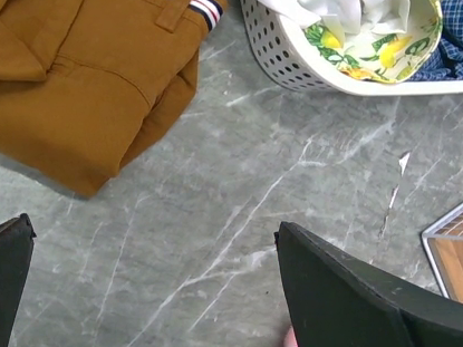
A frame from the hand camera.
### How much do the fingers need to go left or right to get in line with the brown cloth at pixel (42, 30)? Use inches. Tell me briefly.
About 3.0 inches left.

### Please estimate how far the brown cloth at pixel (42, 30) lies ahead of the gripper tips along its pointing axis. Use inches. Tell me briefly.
Roughly 6.3 inches ahead of the tips.

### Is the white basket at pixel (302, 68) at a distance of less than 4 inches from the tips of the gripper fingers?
no

